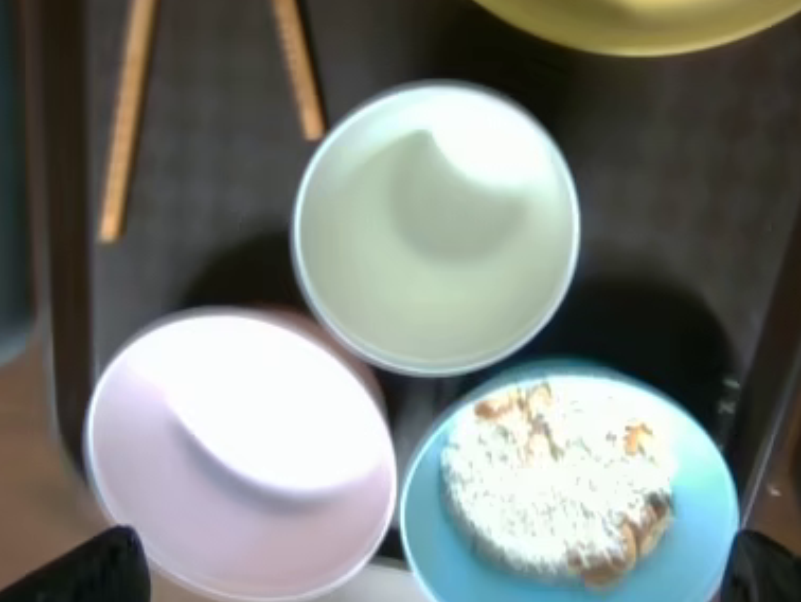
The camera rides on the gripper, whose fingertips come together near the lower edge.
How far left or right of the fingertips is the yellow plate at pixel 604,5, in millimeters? Approximately 59 mm to the right.
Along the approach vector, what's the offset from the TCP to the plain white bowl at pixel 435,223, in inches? The plain white bowl at pixel 435,223: 7 in.
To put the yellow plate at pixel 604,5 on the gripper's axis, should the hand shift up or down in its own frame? Move the gripper up.
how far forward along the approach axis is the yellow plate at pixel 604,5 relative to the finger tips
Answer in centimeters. 19 cm forward.
